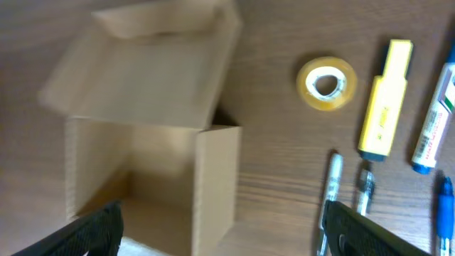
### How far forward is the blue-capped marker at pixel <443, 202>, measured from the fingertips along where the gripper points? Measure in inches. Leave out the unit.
3.8

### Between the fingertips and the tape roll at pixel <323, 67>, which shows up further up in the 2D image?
The tape roll at pixel <323, 67>

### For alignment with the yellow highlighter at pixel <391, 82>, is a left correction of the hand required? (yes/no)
No

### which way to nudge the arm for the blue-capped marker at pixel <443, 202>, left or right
right

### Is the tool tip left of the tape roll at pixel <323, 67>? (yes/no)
Yes

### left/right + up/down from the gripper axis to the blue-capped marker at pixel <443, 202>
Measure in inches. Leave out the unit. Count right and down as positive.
8.0, 3.2

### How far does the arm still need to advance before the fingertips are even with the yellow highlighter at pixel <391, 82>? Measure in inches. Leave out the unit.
5.7

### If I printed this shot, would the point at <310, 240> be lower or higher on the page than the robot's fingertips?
Lower

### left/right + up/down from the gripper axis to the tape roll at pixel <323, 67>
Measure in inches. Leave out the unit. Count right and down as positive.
4.0, -1.1

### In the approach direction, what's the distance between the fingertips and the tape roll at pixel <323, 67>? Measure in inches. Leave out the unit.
6.8

